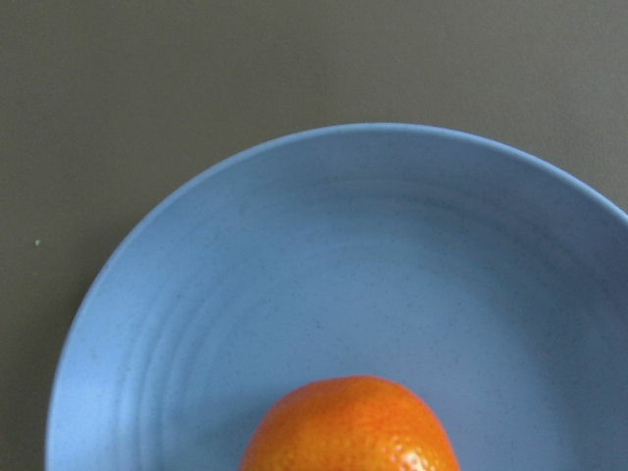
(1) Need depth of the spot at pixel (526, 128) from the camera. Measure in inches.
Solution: 6.9
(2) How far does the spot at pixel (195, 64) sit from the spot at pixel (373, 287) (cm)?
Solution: 12.1
